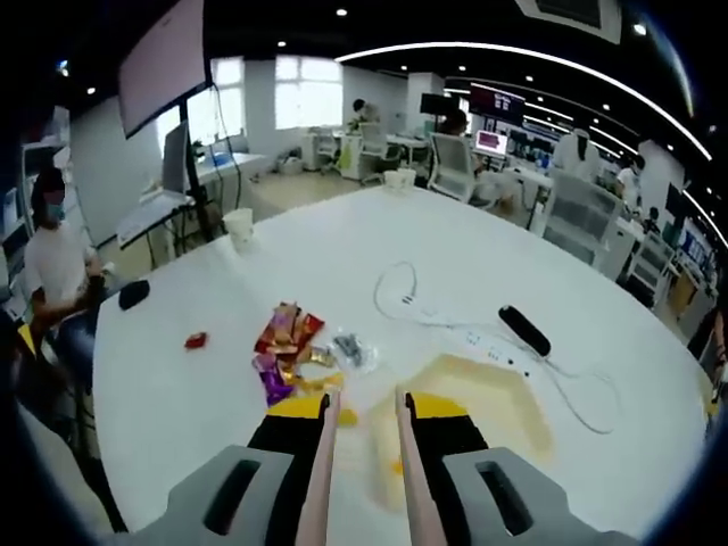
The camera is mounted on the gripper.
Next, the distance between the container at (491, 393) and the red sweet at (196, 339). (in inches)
approximately 16.8 inches

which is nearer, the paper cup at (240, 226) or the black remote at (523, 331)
the black remote

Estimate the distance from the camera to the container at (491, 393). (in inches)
approximately 10.1 inches

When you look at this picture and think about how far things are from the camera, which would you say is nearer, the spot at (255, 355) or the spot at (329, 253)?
the spot at (255, 355)

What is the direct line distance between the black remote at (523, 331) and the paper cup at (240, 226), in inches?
approximately 23.5 inches

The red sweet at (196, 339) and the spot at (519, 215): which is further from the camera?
the spot at (519, 215)

